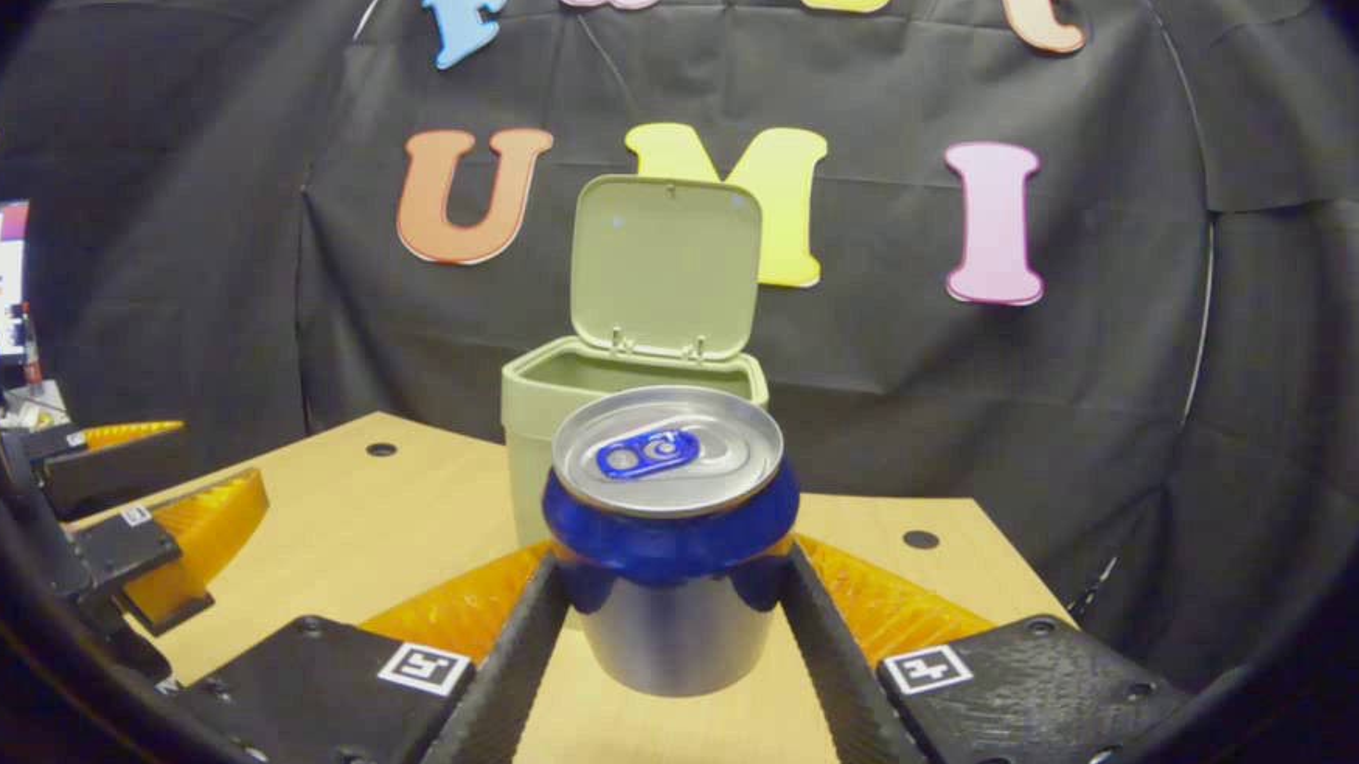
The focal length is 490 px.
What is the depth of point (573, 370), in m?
0.515
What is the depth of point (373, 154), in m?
0.857
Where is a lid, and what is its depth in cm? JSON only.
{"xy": [665, 233], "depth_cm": 49.2}
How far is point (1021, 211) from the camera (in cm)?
64.9
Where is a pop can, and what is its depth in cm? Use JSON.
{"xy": [671, 489], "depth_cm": 9.6}
